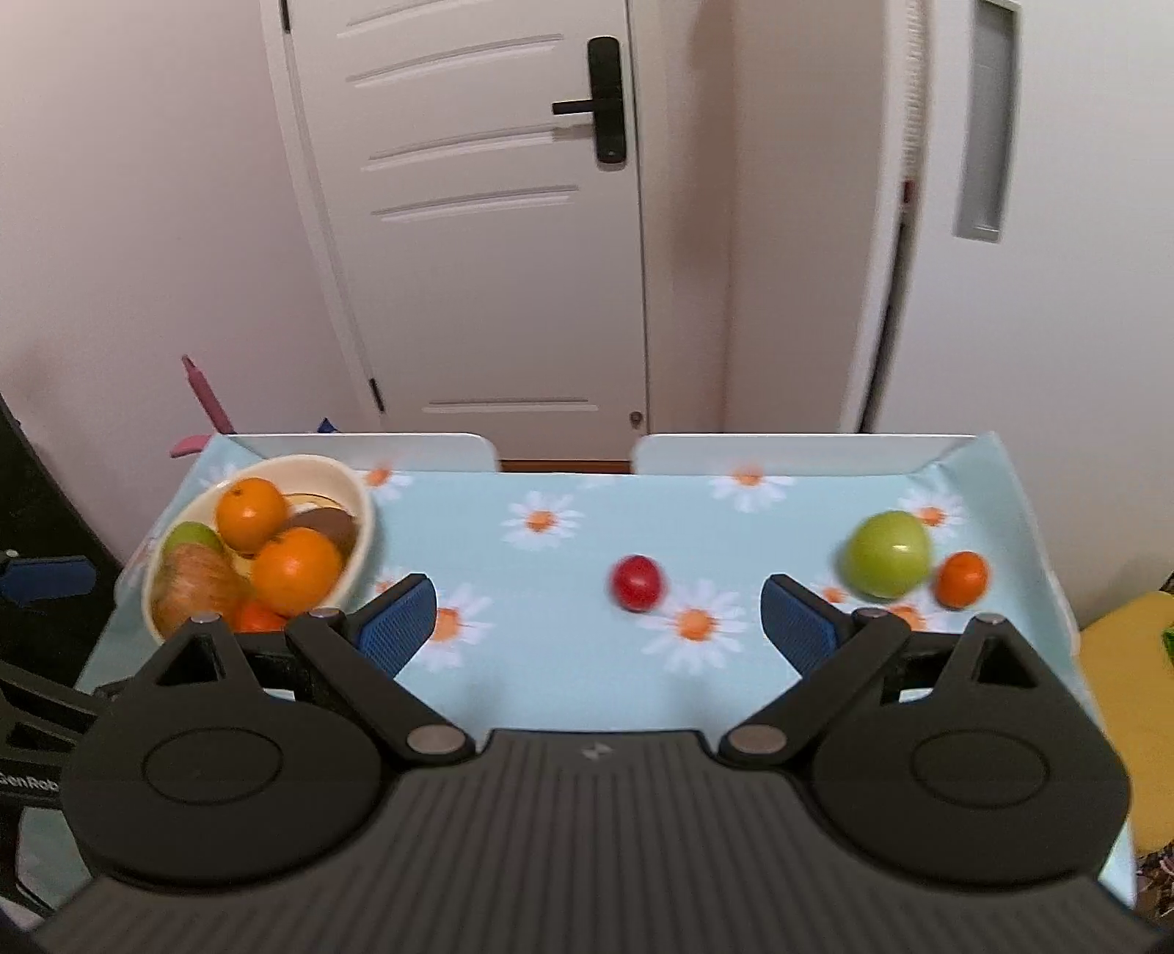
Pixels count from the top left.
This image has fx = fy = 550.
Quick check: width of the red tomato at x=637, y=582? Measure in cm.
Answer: 3.2 cm
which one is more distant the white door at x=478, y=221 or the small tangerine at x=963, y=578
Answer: the white door
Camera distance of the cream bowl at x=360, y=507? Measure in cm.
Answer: 36.5 cm
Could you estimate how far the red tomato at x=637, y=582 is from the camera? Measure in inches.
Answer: 12.3 in
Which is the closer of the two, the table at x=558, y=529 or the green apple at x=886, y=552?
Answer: the green apple
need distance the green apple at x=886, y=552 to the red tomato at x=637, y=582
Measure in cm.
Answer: 15.0 cm
